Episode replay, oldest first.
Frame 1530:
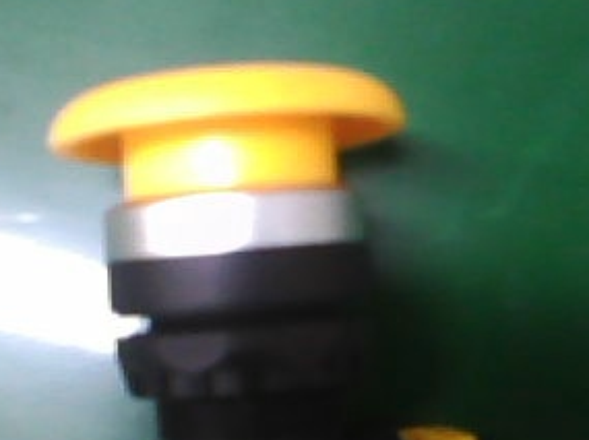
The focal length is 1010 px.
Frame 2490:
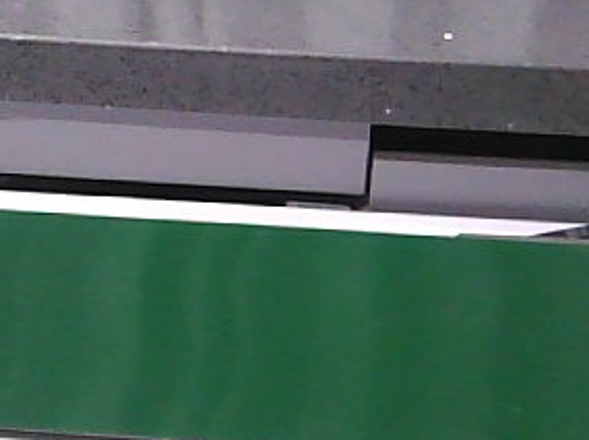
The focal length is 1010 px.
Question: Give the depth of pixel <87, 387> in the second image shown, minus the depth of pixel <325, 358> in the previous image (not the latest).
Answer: 22.0 centimetres

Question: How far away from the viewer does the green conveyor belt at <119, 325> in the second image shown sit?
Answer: Approx. 35.1 centimetres

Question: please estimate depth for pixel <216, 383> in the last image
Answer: Approx. 32.2 centimetres

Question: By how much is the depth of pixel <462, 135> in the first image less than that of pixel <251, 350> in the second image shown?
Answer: 21.1 centimetres

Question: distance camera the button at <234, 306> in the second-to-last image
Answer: Approx. 9.5 centimetres

